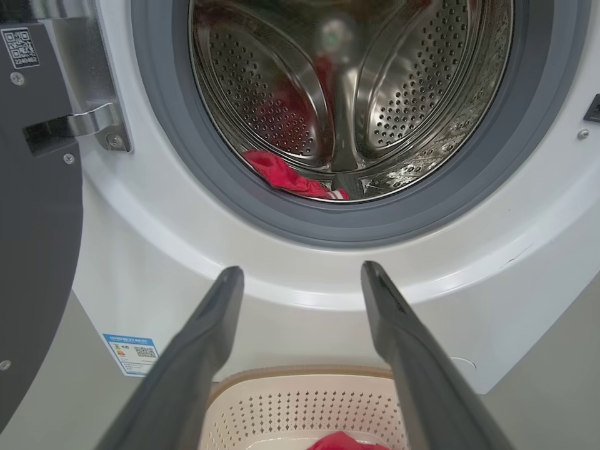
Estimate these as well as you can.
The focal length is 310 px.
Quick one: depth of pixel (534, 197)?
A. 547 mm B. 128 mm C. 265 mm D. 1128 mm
C.
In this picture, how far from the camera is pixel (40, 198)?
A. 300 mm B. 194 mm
B.
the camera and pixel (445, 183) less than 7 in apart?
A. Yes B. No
B.
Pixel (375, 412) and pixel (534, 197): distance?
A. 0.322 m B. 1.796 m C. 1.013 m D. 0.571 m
A.
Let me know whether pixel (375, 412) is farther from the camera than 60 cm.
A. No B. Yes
A.
